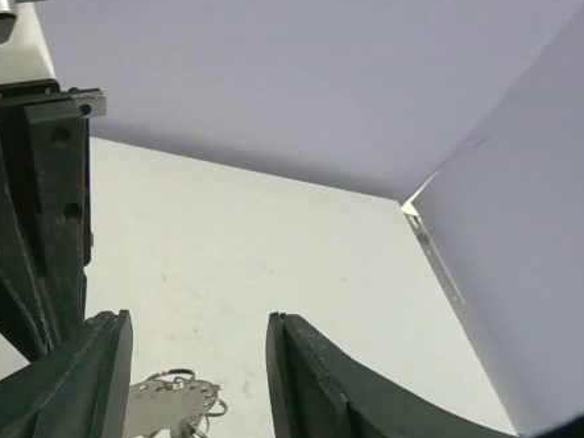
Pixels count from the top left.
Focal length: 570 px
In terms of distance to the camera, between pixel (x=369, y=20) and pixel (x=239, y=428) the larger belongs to pixel (x=369, y=20).
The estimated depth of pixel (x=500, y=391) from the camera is 31.8 inches.
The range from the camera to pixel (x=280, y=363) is 5.4 inches.
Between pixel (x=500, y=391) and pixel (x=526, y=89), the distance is 17.0 inches.
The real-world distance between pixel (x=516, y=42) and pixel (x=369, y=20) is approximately 9.0 inches.
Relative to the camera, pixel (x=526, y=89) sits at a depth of 35.0 inches.
